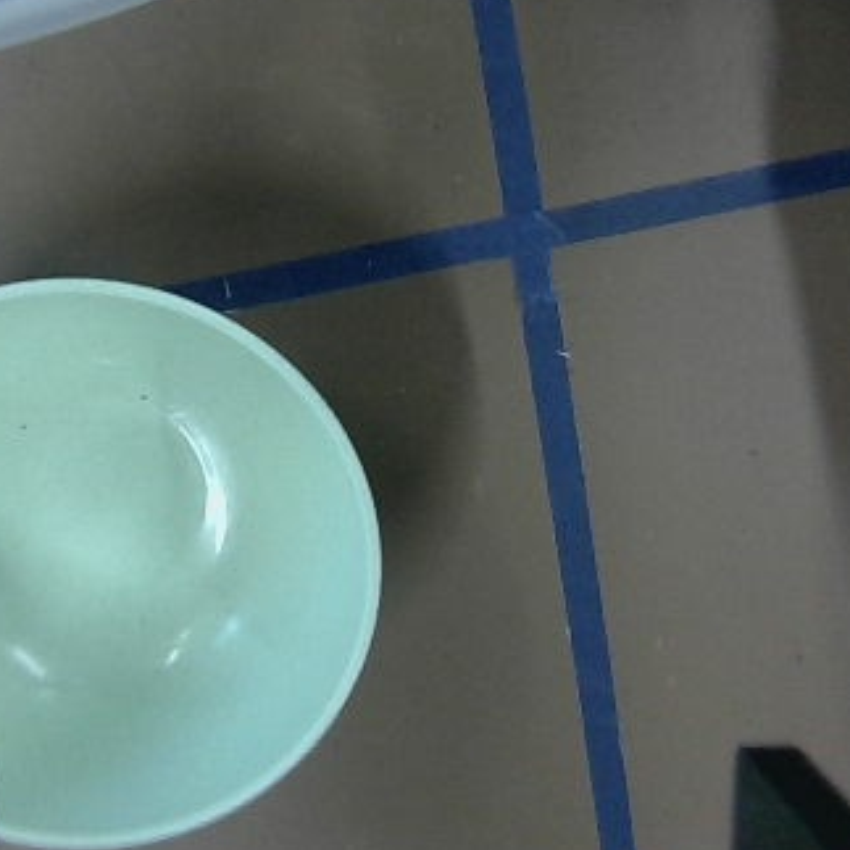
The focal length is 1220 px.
how far to the green bowl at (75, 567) from the fingertips
(A) 0.127m (B) 0.254m (C) 0.180m
(C)
